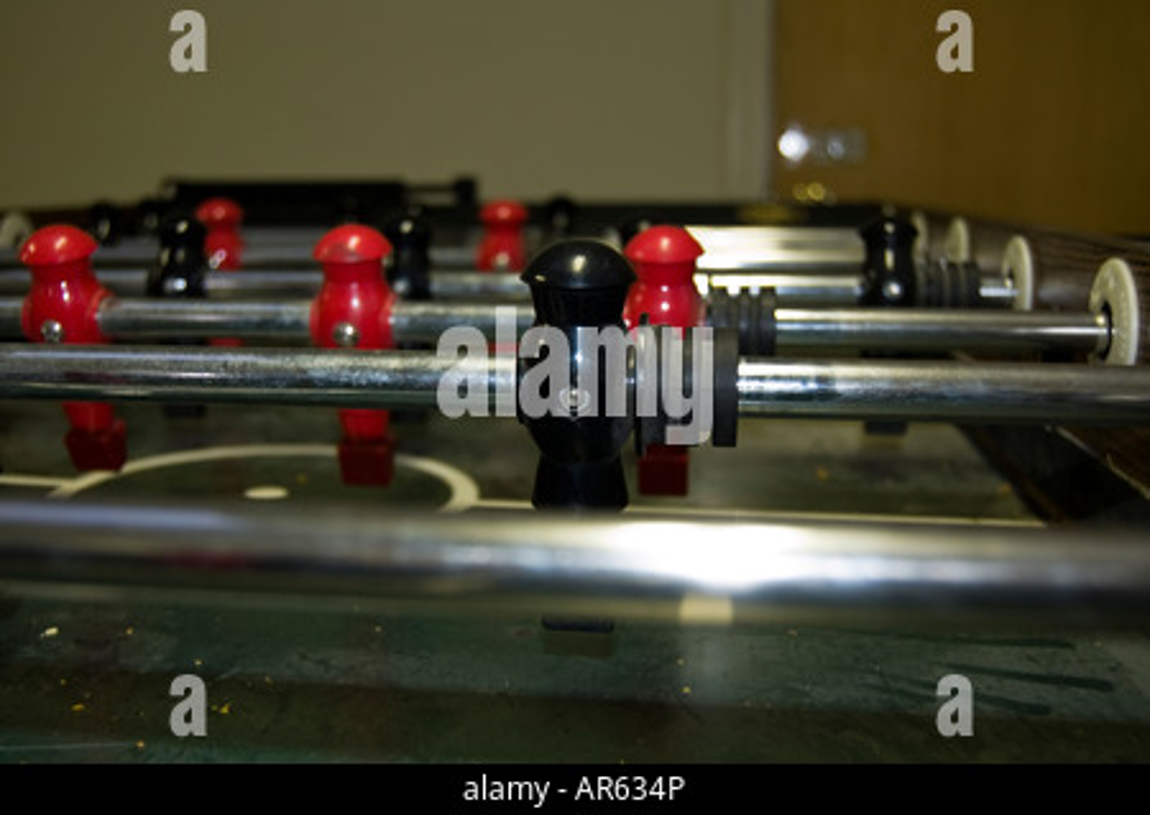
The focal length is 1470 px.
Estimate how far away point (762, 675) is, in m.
0.512
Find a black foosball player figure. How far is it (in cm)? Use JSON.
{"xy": [563, 430], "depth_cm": 43.4}
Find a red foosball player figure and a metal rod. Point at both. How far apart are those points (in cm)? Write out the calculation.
Red foosball player figure: at (665, 307), depth ≈ 55.1 cm
Metal rod: at (941, 330), depth ≈ 53.5 cm
Offset across the image ≈ 10.0 cm
Depth offset = 55.1 - 53.5 = 1.6 cm
Total distance = √(offset across the image² + depth offset²) = √(10.0² + 1.6²) = 10.1 cm
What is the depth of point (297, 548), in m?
0.342
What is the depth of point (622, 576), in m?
0.338
